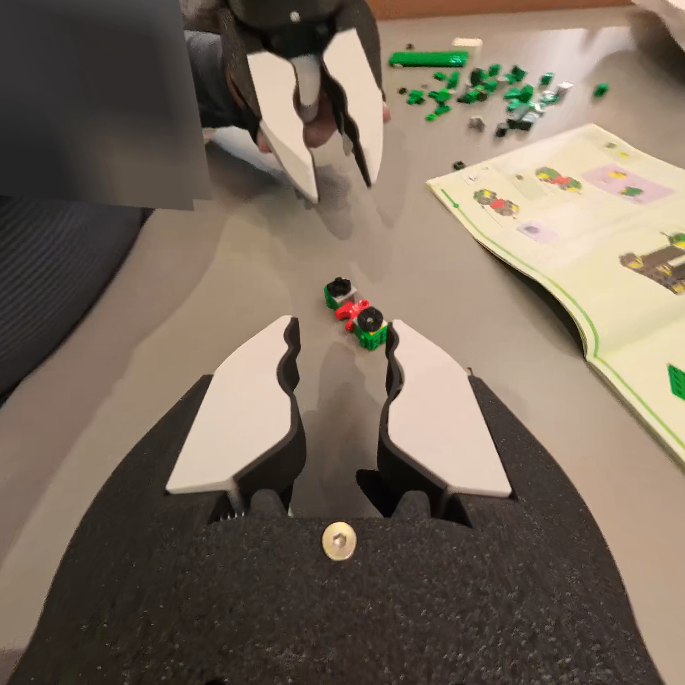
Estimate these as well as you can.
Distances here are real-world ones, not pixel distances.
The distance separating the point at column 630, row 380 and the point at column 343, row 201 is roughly 24 cm.
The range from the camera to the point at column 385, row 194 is 26 cm.
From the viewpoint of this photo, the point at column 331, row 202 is 26 cm away.
